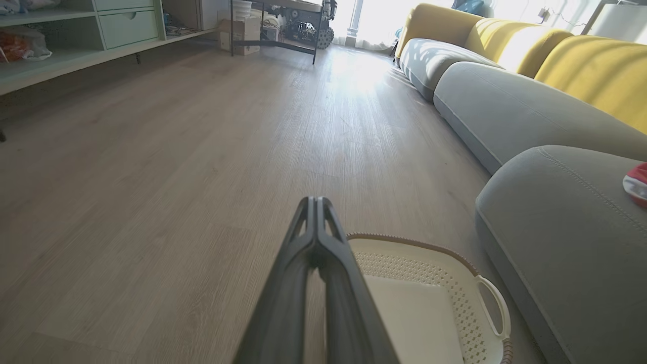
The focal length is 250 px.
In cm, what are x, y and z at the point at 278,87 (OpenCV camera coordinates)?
(-26.7, -53.9, 153.1)

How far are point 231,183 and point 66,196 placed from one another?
40.8cm

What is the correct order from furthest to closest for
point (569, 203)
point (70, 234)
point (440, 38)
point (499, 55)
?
point (440, 38), point (499, 55), point (70, 234), point (569, 203)

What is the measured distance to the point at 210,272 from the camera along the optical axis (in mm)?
516

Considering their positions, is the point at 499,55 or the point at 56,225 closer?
the point at 56,225

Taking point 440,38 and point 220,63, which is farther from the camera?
point 440,38

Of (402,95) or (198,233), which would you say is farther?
(402,95)

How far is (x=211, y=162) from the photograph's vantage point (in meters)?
0.821

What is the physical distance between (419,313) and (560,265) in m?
0.269

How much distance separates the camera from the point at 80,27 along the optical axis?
0.968 meters

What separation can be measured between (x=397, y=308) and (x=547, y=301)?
0.898 ft

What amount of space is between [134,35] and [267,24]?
153.5 centimetres

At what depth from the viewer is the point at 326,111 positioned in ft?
4.419

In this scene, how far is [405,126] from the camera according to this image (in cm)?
136.4

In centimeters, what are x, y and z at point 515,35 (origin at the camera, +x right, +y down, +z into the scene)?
(140.8, -100.9, 173.4)

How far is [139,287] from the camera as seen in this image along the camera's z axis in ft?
1.527

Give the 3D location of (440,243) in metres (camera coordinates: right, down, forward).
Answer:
(0.334, 0.196, 0.690)

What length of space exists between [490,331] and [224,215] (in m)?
0.610

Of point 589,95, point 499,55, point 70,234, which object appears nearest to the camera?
point 70,234

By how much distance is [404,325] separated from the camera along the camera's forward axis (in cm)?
45.0

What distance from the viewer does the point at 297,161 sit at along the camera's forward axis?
90.6 cm

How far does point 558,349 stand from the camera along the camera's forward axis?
15.58 inches

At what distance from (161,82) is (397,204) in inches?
52.58
